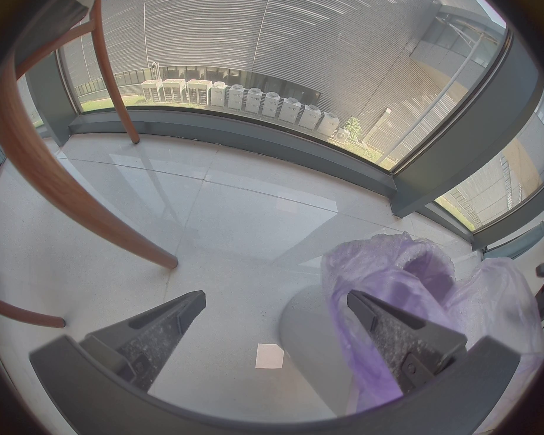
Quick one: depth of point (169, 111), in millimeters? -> 371
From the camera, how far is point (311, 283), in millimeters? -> 315
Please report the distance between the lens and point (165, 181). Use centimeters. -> 33.0
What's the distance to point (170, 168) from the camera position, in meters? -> 0.347
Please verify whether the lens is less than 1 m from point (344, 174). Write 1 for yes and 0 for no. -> 1
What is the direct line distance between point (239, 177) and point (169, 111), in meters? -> 0.338
